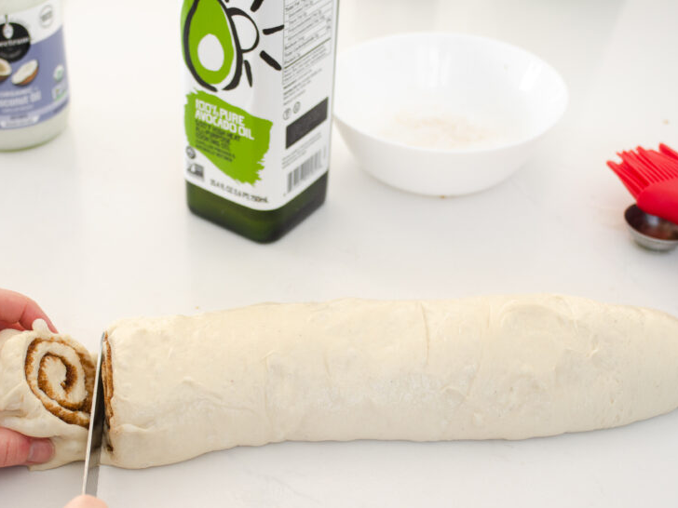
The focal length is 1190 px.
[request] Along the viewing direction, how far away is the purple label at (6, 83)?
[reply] 912 mm
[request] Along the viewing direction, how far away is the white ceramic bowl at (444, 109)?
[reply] 987 mm
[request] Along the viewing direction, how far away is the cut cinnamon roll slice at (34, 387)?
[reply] 727 mm
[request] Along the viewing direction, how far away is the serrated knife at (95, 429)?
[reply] 728 mm
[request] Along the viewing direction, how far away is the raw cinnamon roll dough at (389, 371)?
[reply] 750 mm
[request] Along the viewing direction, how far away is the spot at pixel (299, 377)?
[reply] 750 mm
